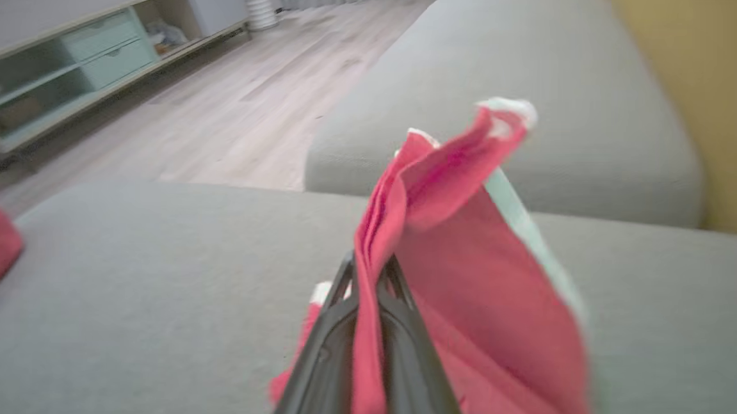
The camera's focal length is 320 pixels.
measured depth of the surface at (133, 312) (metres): 0.26
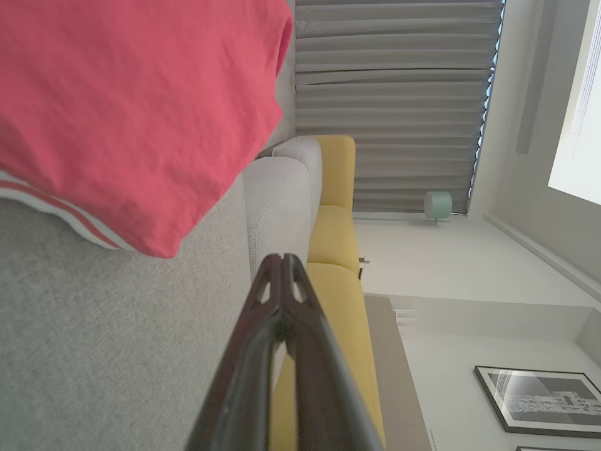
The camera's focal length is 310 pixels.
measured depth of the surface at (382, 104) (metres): 3.41
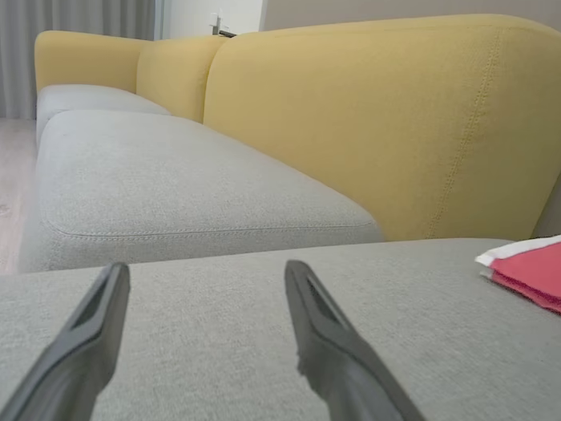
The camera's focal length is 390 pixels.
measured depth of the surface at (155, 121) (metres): 1.19
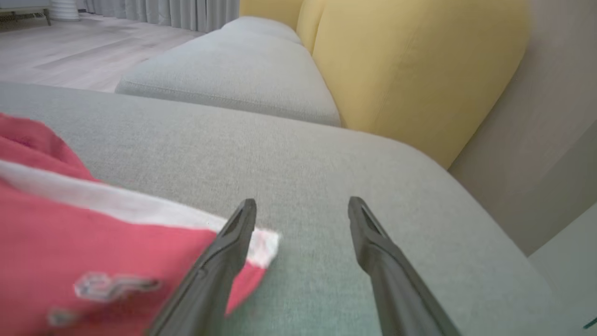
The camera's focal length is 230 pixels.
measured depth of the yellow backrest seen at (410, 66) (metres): 0.49
